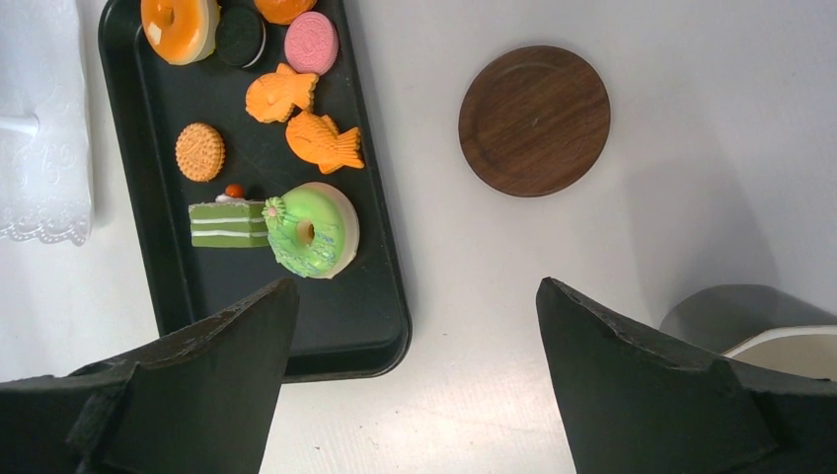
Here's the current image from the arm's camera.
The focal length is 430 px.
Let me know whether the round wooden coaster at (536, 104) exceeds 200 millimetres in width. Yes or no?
no
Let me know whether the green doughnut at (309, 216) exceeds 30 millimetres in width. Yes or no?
yes
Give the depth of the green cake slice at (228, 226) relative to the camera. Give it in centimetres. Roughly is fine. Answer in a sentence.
From the viewpoint of this photo, the green cake slice at (228, 226) is 32 centimetres away.
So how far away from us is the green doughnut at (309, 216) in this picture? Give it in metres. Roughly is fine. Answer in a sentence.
The camera sees the green doughnut at (309, 216) at a depth of 0.29 metres.
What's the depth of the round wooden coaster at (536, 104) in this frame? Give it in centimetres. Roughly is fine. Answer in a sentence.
The camera is separated from the round wooden coaster at (536, 104) by 25 centimetres.
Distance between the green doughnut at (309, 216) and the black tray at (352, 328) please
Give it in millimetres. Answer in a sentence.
The estimated distance from the black tray at (352, 328) to the green doughnut at (309, 216) is 92 millimetres.
